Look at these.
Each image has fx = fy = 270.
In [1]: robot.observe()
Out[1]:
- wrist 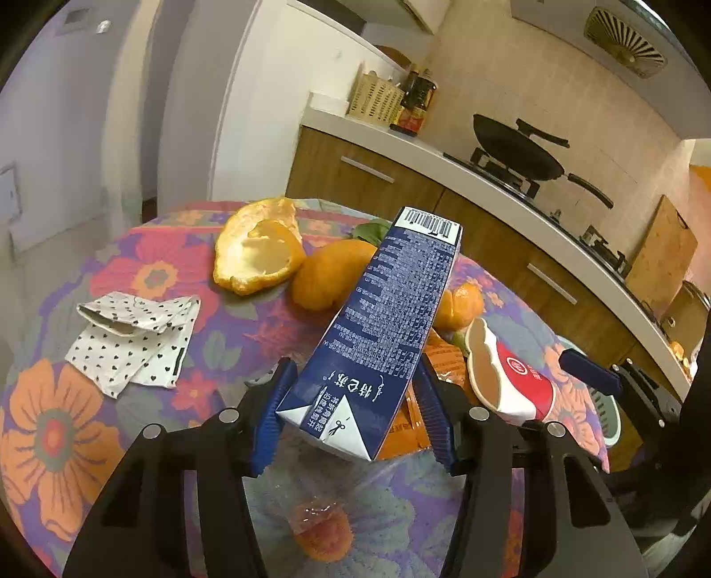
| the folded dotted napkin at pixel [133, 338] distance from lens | 13.0 centimetres |
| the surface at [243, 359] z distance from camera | 16.1 centimetres |
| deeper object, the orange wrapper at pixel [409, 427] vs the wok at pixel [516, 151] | The wok |
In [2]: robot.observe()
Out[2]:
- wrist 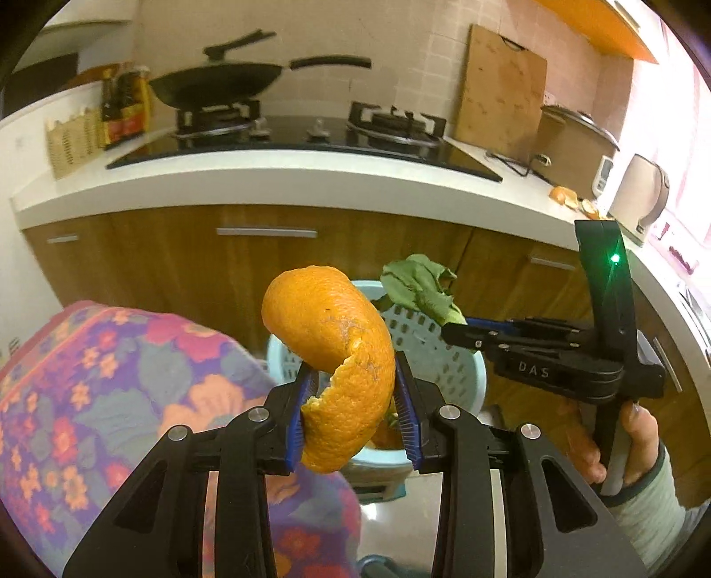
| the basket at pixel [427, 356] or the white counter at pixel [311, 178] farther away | The basket |
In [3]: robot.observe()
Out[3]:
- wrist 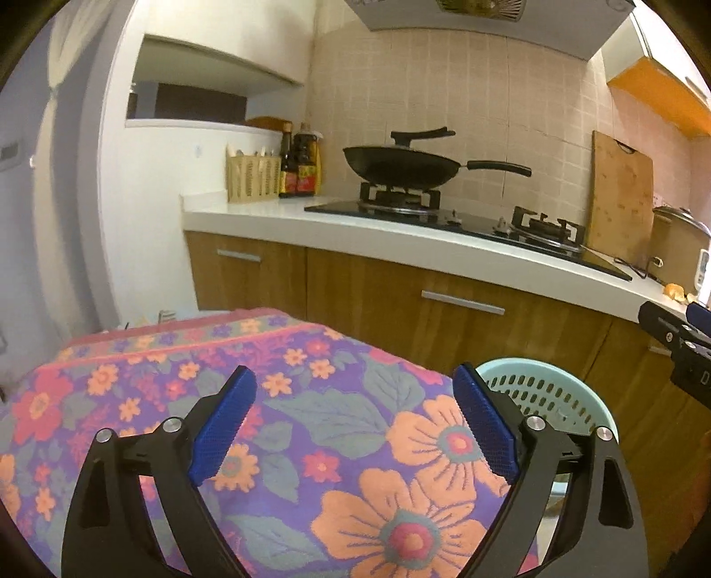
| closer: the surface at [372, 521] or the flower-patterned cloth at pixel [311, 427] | The surface at [372, 521] |
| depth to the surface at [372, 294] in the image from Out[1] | 11.7 centimetres |
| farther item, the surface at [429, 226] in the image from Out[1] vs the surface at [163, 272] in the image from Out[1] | The surface at [163, 272] in the image from Out[1] |
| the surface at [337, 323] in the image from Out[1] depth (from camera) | 10.9 centimetres |
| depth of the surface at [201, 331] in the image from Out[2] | 25.6 centimetres |
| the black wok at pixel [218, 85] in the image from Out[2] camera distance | 36.3 centimetres |
